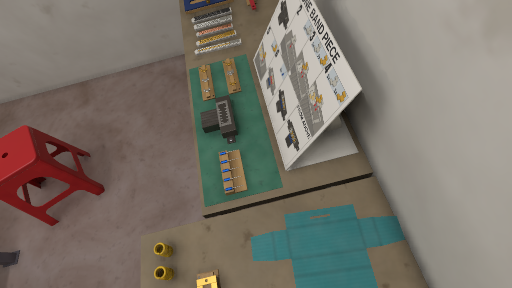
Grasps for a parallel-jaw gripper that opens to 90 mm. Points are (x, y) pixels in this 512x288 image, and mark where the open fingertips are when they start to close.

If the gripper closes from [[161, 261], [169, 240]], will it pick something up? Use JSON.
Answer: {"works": true}

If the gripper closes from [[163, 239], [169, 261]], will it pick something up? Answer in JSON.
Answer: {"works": true}

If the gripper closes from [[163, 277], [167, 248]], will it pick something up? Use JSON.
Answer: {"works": false, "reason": "finger_hits_object"}

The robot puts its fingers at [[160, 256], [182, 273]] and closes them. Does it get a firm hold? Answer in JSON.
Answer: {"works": false, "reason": "slips"}

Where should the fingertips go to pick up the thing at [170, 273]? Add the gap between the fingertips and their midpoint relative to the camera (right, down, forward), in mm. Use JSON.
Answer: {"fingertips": [[162, 285], [169, 262]], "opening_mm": 47, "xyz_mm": [-200, 289, 607]}

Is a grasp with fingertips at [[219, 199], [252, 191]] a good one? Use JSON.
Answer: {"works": false, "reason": "off_balance"}

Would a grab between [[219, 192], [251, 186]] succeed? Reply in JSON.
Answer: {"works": false, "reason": "off_balance"}

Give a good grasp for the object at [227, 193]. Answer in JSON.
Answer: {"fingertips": [[221, 177], [246, 170]]}

